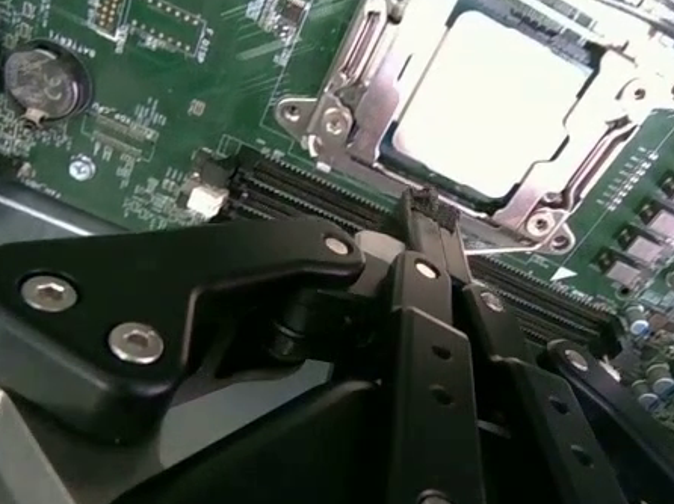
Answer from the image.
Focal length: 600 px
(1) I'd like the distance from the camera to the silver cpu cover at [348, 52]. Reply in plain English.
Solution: 16.0 cm, roughly.
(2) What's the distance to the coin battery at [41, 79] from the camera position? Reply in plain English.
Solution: The depth is 17.2 cm.
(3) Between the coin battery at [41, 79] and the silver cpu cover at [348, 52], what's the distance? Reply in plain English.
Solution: Looks like 8.6 cm.
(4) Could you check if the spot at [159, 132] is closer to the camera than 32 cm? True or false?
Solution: true
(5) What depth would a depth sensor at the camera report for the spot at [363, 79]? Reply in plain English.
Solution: The depth is 16.2 cm.
